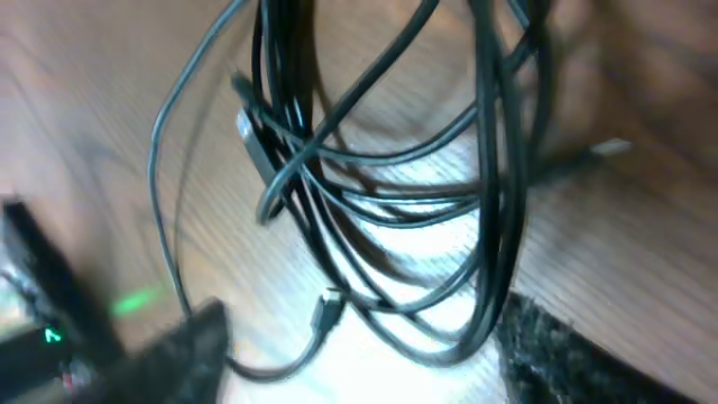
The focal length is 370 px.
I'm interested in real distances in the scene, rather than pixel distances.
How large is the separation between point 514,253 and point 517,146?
37mm

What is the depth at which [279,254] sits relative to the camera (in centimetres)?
21.0

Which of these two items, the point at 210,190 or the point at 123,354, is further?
the point at 123,354

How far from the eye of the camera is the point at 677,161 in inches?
4.23

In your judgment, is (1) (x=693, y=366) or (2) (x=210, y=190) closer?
(1) (x=693, y=366)

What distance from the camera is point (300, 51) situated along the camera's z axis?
0.174 metres

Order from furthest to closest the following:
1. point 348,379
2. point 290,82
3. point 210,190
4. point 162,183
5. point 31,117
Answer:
1. point 31,117
2. point 162,183
3. point 210,190
4. point 348,379
5. point 290,82

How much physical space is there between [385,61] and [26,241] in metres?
0.478

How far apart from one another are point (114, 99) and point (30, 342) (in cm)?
25.0

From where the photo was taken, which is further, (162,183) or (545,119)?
(162,183)

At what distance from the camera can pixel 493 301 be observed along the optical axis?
0.137 metres

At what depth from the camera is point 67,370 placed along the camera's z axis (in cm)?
34.8

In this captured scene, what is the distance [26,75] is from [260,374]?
38.1cm

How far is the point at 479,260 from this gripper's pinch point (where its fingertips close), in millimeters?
66

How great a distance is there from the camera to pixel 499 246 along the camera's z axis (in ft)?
0.425

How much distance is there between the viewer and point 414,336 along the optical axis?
170 millimetres

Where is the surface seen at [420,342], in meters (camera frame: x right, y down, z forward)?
(0.030, 0.067, 0.170)

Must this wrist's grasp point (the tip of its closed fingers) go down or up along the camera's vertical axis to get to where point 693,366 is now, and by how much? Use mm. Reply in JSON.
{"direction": "down", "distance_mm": 18}

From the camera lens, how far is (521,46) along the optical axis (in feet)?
0.403

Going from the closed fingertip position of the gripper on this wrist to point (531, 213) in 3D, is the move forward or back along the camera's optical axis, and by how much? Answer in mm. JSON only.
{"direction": "forward", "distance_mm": 38}

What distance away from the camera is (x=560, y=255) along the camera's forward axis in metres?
0.130

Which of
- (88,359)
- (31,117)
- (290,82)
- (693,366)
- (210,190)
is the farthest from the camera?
(31,117)

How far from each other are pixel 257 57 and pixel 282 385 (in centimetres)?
19.7

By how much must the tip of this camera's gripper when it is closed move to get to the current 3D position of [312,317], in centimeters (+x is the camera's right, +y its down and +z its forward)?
(-2.4, 3.1, 11.1)

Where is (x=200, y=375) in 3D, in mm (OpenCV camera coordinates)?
(-35, 40, 82)

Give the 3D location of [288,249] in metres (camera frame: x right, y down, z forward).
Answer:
(-0.038, 0.028, 0.205)

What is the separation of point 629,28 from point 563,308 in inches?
3.71
